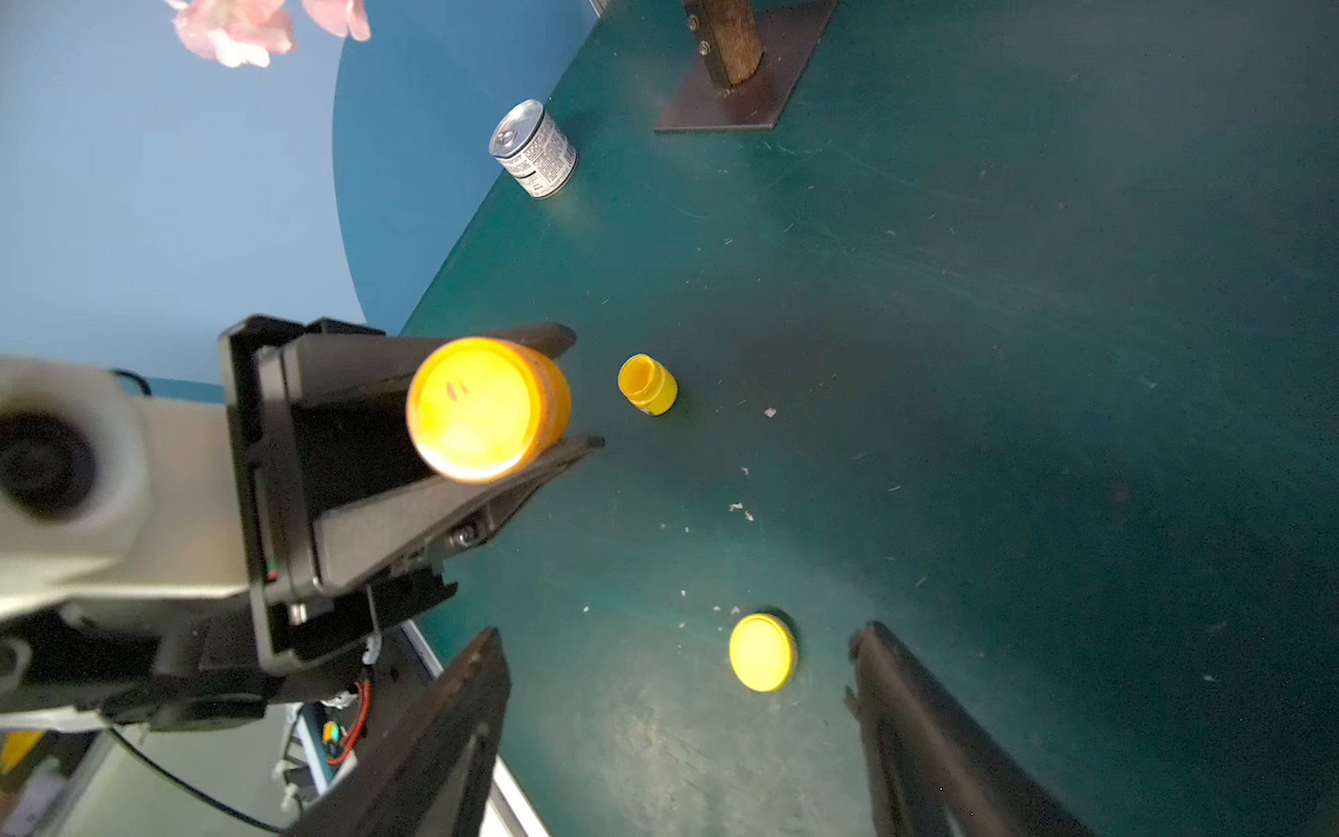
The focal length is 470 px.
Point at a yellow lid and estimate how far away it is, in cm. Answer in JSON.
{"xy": [760, 640], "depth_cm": 24.9}
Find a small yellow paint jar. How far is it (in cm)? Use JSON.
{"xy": [648, 385], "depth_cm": 32.2}
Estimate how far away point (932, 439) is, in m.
0.256
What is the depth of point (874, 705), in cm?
8.8
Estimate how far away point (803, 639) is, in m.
0.247
